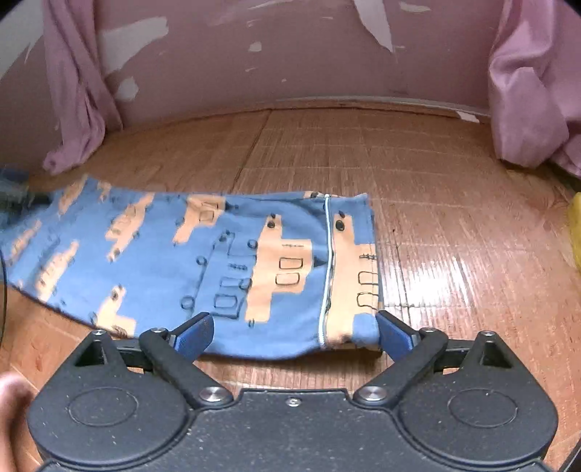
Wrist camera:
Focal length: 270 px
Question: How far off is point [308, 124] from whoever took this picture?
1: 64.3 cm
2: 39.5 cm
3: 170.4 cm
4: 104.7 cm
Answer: 2

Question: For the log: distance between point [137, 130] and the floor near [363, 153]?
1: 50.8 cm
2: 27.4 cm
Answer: 1

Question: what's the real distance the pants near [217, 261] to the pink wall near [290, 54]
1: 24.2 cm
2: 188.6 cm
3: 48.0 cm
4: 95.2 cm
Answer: 3

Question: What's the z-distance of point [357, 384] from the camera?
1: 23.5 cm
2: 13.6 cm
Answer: 2

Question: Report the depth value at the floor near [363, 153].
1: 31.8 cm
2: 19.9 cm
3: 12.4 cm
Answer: 1

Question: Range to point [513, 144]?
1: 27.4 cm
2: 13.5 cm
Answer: 1

